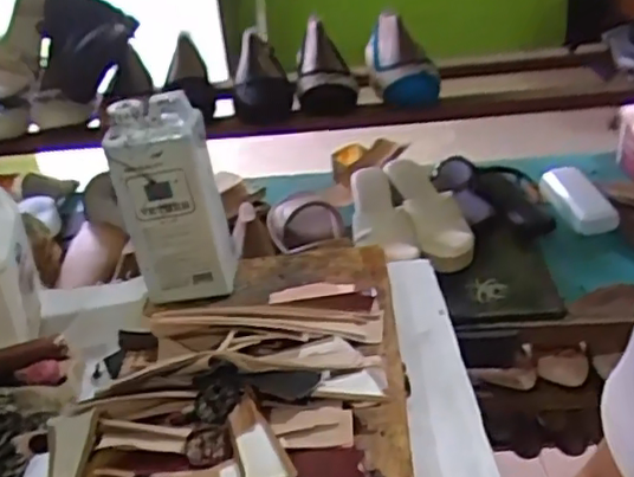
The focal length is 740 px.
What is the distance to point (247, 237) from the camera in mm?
999

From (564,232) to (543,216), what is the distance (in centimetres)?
4.1

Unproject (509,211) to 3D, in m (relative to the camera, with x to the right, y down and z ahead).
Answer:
(0.282, -0.039, 1.118)

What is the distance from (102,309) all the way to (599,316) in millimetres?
624

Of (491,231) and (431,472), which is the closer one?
(431,472)

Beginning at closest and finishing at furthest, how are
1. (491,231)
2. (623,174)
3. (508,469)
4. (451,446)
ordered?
(451,446) < (491,231) < (623,174) < (508,469)

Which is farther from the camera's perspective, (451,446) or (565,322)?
(565,322)

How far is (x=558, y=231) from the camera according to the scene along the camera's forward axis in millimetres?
1104

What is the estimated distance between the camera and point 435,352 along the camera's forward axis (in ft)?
2.420

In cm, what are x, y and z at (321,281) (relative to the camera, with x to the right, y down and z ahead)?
(0.4, 4.4, 76.0)

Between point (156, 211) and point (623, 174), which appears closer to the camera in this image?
point (156, 211)

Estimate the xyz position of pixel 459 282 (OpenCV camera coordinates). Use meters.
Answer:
(0.191, 0.059, 1.011)

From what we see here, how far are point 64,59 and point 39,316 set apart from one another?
16.31 inches

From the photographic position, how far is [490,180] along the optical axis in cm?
120.0

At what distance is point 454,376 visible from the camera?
2.338 ft

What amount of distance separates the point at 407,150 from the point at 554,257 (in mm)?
300

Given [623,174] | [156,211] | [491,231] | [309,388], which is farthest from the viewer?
[623,174]

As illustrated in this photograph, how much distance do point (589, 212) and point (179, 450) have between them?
781 millimetres

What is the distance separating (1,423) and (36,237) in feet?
1.647

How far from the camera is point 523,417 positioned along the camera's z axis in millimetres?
1246

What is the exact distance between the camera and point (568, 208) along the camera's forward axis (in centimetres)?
113.5

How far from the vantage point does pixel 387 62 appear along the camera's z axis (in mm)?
1021

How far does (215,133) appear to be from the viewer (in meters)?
0.928
